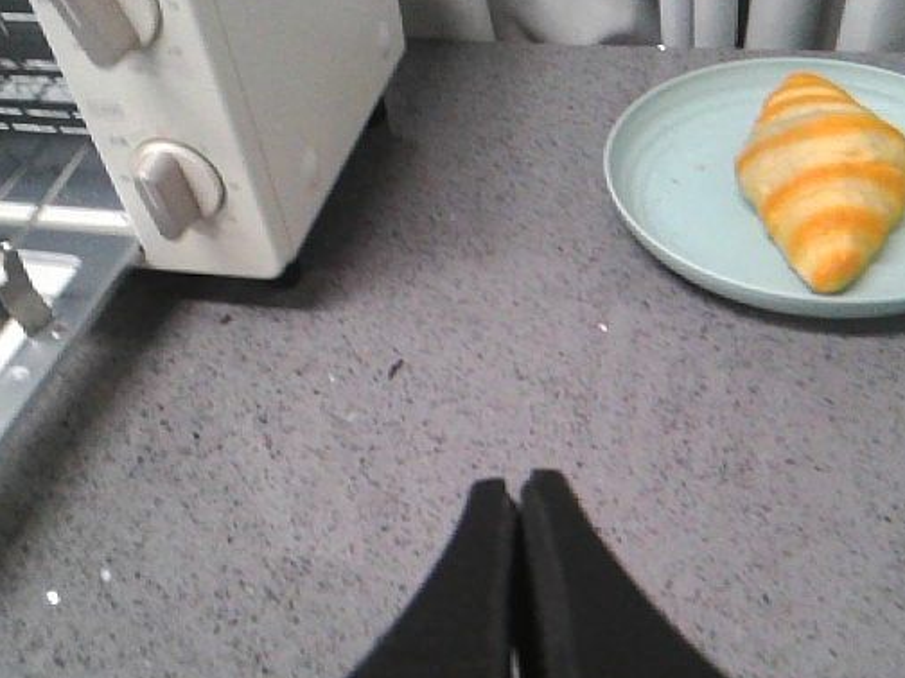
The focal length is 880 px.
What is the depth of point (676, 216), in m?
0.447
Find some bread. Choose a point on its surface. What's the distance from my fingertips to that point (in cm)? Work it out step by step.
Where the fingertips would meet: pixel (527, 540), depth ≈ 11.7 cm
Bread: pixel (828, 173), depth ≈ 40.0 cm
Forward = object depth - fingertip depth = 40.0 - 11.7 = 28.3 cm
Right of the fingertips ≈ 13.8 cm
Down from the fingertips ≈ -9.1 cm
Distance = √(forward² + right² + down²) = √(28.3² + 13.8² + (-9.1)²) = 32.8 cm
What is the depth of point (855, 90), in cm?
49.6
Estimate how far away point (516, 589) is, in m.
0.087
